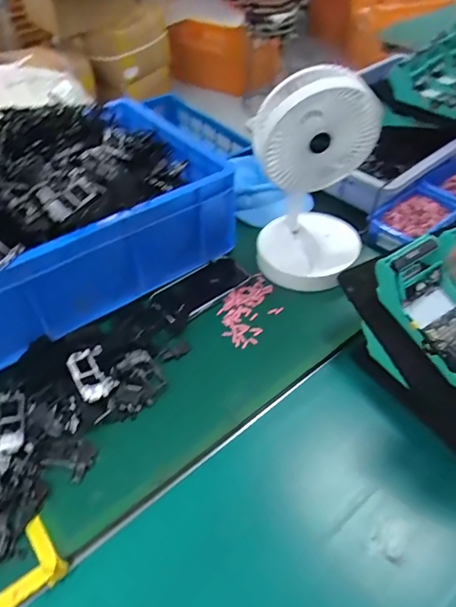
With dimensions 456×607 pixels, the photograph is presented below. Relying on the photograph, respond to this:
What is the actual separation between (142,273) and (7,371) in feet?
0.74

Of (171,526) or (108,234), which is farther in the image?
(171,526)

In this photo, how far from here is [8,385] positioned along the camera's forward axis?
599 millimetres

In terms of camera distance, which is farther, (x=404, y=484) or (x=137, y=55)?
(x=137, y=55)

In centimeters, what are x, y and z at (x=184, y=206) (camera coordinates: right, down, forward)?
(-6.1, -13.8, 64.5)

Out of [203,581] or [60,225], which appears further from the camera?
[203,581]

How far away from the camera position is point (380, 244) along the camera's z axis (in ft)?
2.52

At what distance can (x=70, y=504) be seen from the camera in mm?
492

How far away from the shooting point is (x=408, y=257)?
52.2 cm

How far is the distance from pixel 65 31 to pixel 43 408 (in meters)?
2.37

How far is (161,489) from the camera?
521 millimetres

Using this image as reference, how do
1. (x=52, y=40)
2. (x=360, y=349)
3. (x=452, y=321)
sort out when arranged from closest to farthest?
(x=452, y=321)
(x=360, y=349)
(x=52, y=40)

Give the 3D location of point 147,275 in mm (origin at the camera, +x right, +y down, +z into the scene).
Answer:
(-117, -41, 659)

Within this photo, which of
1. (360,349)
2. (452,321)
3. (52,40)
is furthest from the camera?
(52,40)

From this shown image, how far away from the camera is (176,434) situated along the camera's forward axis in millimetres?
558

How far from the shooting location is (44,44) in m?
2.33

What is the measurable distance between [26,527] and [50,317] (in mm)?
260

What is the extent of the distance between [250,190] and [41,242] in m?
0.38

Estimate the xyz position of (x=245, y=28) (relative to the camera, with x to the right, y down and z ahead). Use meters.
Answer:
(0.089, -1.402, 2.320)

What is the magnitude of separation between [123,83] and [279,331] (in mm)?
2350

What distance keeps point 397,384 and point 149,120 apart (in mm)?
583

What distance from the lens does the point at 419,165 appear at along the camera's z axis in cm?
98.3

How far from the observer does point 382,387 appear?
0.58 m
